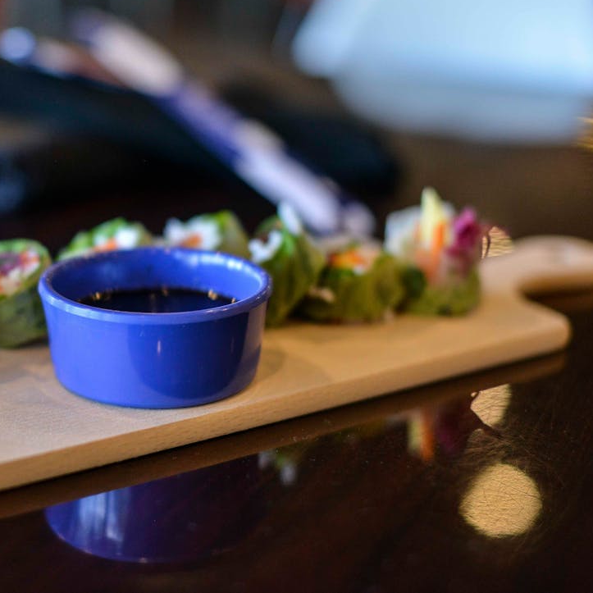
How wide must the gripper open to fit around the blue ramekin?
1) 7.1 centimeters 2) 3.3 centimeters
1) 7.1 centimeters
